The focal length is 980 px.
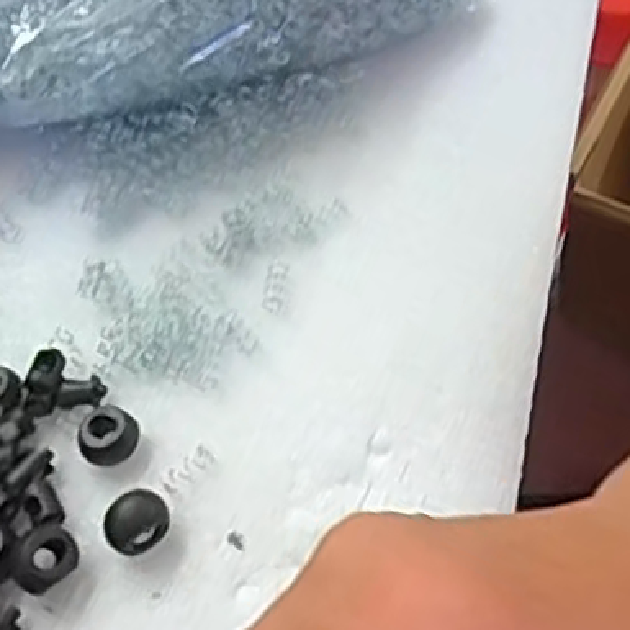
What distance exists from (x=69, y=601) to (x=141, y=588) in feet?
0.067

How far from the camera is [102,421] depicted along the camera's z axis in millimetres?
313

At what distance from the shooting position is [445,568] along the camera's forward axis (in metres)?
0.172

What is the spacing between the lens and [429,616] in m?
0.166

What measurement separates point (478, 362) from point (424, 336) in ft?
0.066

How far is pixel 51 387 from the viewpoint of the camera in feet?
1.059

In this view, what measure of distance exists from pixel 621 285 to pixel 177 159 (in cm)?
31.7

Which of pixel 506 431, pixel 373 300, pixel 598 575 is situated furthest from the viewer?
pixel 373 300

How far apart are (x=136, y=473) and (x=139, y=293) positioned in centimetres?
6.4

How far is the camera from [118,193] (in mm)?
373

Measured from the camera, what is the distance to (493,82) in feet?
1.268

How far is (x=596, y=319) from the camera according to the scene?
0.614m

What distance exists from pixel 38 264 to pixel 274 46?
4.62 inches

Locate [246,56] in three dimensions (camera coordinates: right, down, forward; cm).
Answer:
(-2.7, -10.0, 37.5)

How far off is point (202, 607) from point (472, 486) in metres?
0.083

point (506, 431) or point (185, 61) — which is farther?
point (185, 61)

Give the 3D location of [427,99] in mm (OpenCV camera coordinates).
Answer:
(45, -86, 382)

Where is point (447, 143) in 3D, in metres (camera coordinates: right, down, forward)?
(0.051, -0.066, 0.373)

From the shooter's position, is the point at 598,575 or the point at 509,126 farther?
the point at 509,126

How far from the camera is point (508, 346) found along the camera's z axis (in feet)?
1.052

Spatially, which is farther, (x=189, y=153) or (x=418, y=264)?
(x=189, y=153)

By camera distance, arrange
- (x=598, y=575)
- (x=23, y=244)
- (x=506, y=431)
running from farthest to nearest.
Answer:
1. (x=23, y=244)
2. (x=506, y=431)
3. (x=598, y=575)

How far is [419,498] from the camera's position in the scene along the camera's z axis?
11.73 inches
